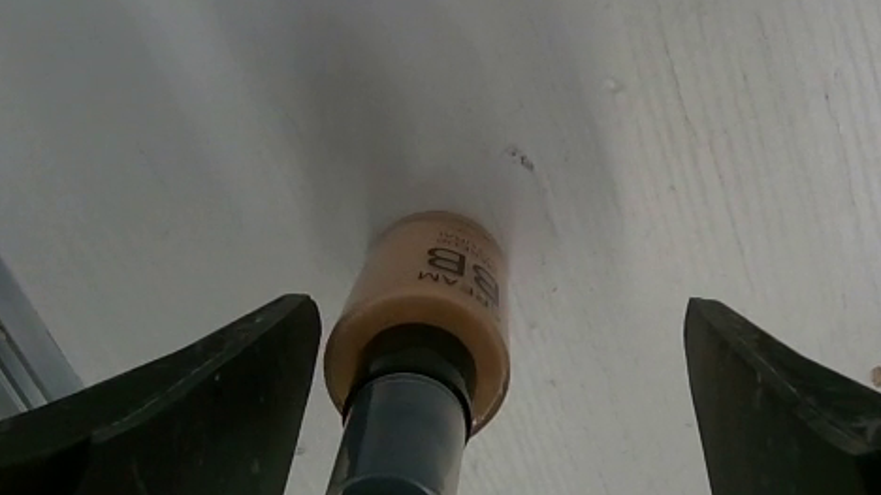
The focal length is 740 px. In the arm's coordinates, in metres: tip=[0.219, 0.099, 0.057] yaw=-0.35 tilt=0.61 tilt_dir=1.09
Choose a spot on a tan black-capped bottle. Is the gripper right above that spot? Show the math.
Tan black-capped bottle: at (418, 345)
Going straight down, the gripper lands at: (497, 314)
Offset right in the picture ≈ -0.015 m
Offset up in the picture ≈ 0.000 m
Picture right, in the arm's axes = (cos(yaw), sin(yaw)) = (cos(-0.35), sin(-0.35)) = (0.939, -0.343)
Picture up, in the arm's axes = (-sin(yaw), cos(yaw)) = (0.343, 0.939)
Move = offset right × picture right + offset up × picture up = -0.015 × (0.939, -0.343) + 0.000 × (0.343, 0.939) = (-0.014, 0.005) m
Goal = tip + move = (0.219, 0.099) + (-0.014, 0.005) = (0.205, 0.104) m
Distance to move = √((-0.014)² + 0.005²) = 0.015 m
Lined up (within 0.02 m)? 0.015 < 0.02, so yes
